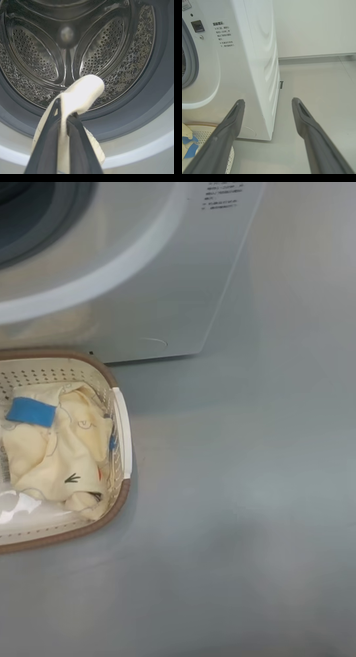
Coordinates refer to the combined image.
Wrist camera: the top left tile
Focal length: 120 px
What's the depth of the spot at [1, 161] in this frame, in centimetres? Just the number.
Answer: 22.8
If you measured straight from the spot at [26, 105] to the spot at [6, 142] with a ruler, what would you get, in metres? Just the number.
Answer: 0.088
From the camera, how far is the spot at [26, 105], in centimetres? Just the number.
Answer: 22.9
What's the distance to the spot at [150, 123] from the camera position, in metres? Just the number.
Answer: 0.241
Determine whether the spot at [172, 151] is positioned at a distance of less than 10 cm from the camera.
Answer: no
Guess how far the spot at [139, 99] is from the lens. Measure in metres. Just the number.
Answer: 0.236
